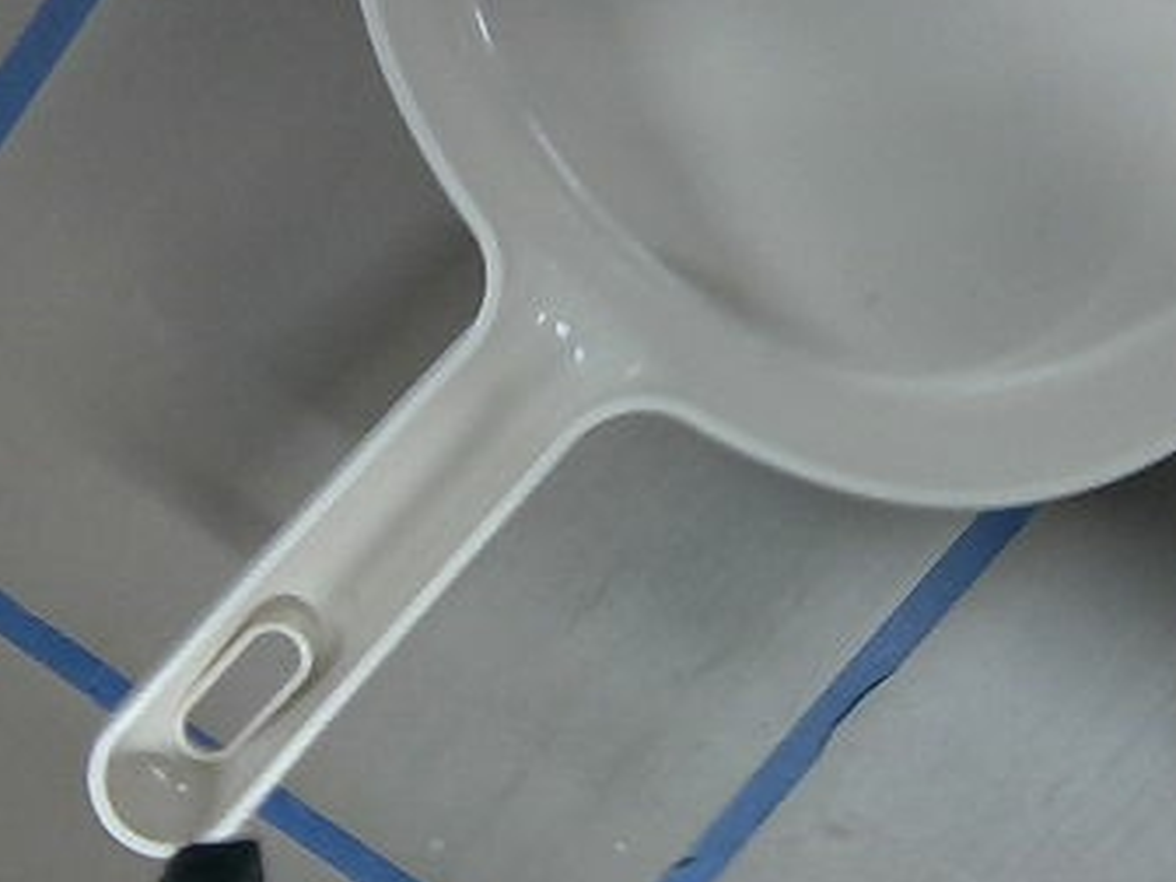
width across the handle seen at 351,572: 2.9 cm.
